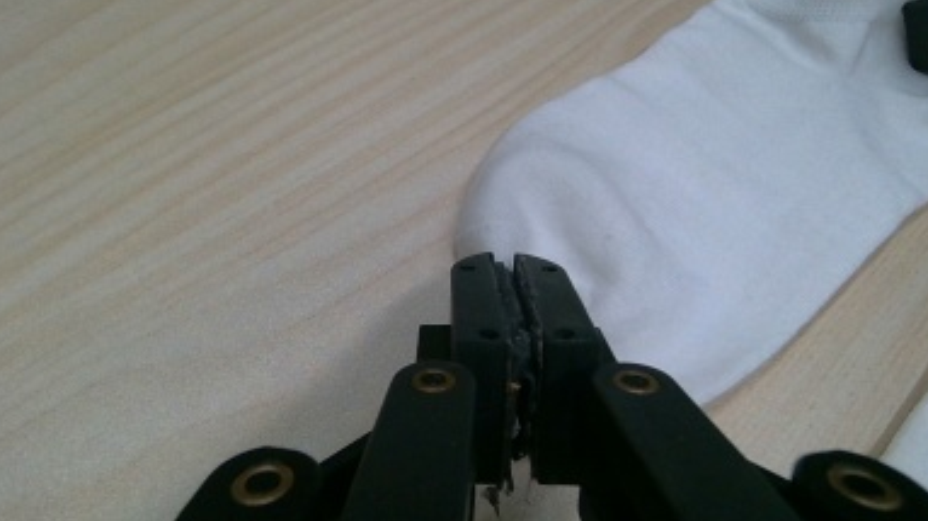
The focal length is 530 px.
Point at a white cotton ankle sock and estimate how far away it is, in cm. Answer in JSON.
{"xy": [715, 178], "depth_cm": 13.8}
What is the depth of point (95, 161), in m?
0.124
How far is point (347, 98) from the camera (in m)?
0.140
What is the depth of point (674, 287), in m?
0.117
